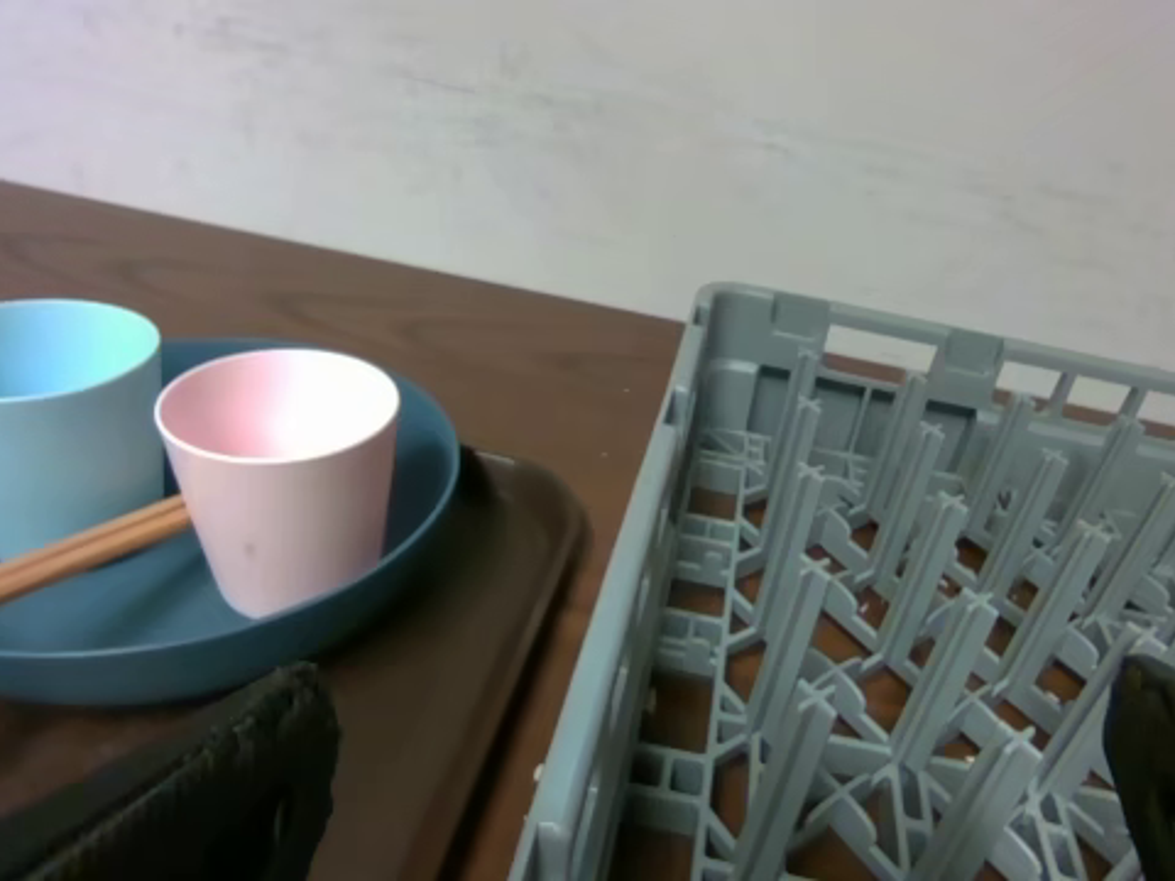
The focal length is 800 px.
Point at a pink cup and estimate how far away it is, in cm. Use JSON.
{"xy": [277, 417], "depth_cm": 30.6}
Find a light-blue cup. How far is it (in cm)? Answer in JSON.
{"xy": [42, 365], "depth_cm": 29.9}
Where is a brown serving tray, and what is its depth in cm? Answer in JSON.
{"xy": [424, 674], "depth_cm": 29.2}
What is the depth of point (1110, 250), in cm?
56.2
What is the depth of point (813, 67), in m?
0.530
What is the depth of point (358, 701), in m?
0.277
